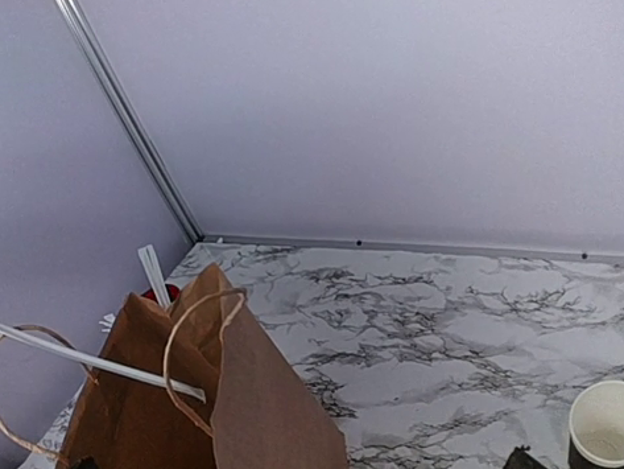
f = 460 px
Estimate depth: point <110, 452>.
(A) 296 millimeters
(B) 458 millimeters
A
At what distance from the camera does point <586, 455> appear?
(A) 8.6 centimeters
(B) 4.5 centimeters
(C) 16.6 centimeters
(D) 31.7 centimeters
D
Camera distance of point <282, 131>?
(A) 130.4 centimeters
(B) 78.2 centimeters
B
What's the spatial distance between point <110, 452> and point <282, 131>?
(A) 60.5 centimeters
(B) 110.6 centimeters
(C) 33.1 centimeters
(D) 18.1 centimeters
A
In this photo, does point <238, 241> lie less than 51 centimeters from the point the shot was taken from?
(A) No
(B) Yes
A
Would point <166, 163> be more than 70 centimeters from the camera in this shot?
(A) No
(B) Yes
B
